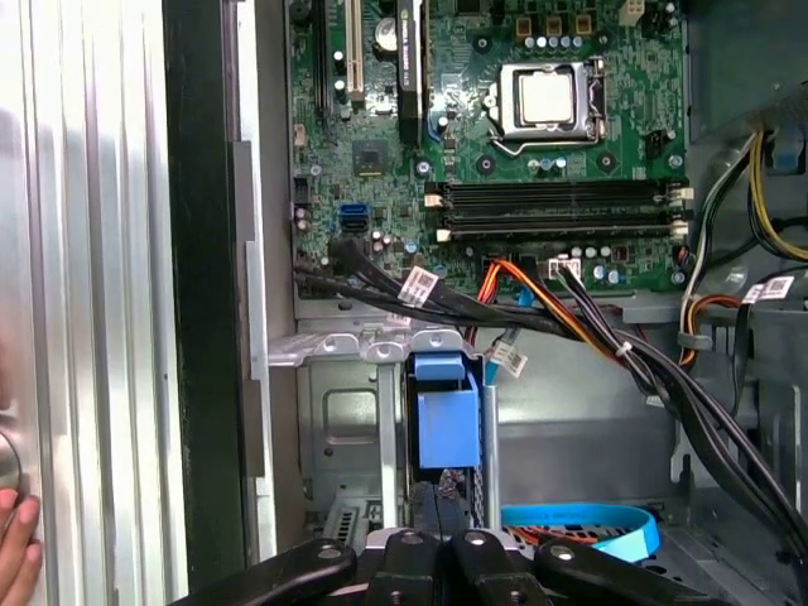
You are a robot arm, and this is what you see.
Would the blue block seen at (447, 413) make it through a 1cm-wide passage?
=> No
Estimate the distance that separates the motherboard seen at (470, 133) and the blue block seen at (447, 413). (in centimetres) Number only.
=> 20.0
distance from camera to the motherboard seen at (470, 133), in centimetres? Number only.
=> 30.8
